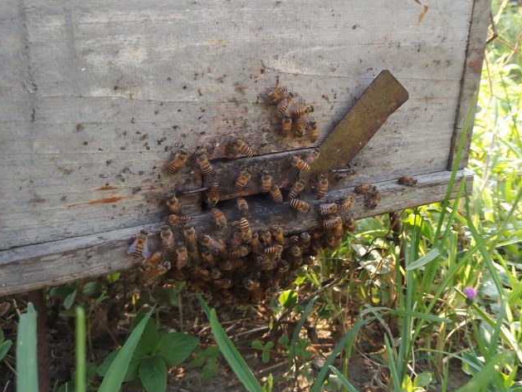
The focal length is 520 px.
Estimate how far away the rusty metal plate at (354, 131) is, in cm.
32.9
